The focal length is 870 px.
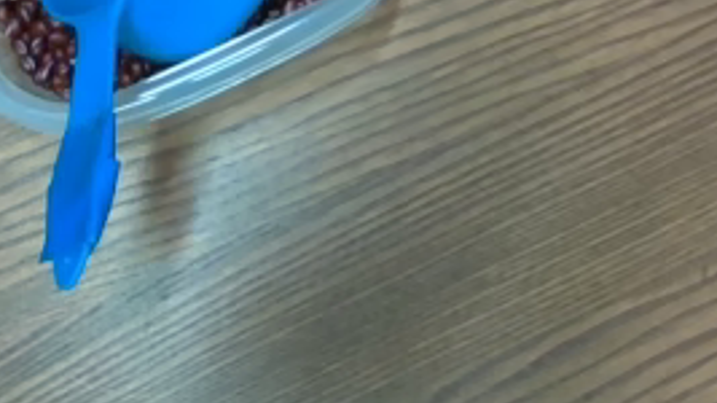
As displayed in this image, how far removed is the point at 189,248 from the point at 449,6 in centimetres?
14.5

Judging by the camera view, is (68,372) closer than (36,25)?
No

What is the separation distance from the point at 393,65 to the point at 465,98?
3.3cm

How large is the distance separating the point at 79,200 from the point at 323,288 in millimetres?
144

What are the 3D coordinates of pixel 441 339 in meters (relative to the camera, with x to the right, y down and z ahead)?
(0.035, 0.058, 0.365)

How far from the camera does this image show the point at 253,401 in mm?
356

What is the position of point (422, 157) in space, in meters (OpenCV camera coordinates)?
(0.026, -0.018, 0.364)

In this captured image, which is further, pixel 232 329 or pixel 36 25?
pixel 232 329

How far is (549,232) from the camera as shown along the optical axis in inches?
14.56

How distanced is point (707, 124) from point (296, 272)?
0.603 feet

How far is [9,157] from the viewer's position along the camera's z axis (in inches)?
13.62

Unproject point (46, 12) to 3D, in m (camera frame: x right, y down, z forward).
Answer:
(-0.111, -0.067, 0.311)

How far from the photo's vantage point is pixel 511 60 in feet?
1.208

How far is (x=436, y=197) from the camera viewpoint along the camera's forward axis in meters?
0.365

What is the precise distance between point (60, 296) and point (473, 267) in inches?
6.72

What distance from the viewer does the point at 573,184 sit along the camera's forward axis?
371 mm

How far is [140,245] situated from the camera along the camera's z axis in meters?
0.352

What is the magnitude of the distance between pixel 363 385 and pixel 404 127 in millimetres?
108

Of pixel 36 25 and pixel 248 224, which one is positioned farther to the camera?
pixel 248 224

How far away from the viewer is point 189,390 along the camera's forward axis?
35.3 centimetres

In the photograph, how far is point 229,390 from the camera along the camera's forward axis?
13.98 inches
